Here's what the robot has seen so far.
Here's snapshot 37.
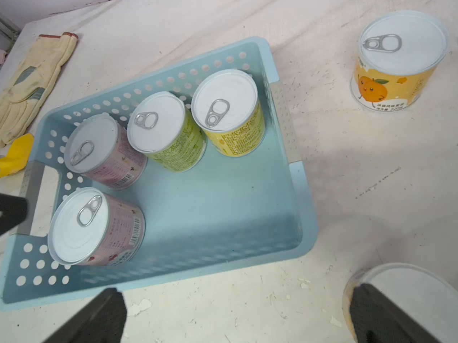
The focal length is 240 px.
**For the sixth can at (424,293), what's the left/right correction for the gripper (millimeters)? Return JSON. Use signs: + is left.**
{"left_mm": -115}

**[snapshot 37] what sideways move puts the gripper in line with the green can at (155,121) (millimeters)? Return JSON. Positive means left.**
{"left_mm": 94}

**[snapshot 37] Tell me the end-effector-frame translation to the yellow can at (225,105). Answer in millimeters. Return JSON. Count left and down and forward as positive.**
{"left_mm": 13, "down_mm": -21, "forward_mm": 197}

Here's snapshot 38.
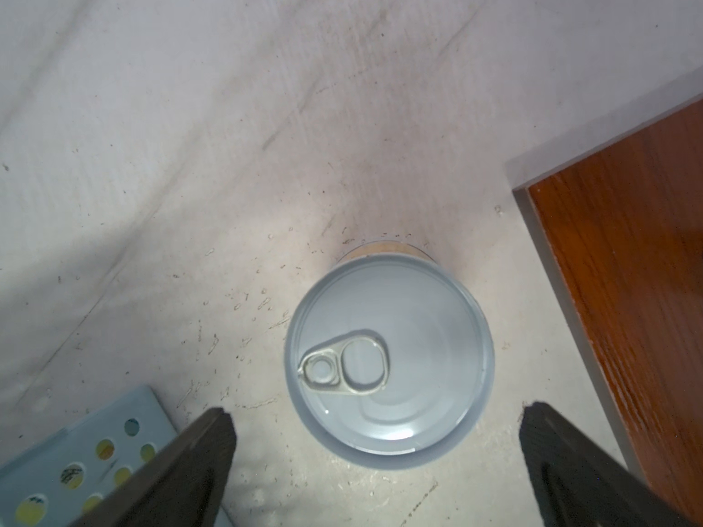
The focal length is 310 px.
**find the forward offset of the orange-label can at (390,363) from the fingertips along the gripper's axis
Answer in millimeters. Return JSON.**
{"result_mm": 21}

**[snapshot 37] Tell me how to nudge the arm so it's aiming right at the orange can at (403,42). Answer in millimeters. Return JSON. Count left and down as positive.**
{"left_mm": -161, "down_mm": -78}

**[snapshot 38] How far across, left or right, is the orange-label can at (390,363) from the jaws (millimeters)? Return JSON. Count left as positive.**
{"left_mm": -5}

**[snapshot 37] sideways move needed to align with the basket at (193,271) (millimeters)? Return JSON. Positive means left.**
{"left_mm": 32}

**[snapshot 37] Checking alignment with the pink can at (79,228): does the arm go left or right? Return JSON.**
{"result": "left"}

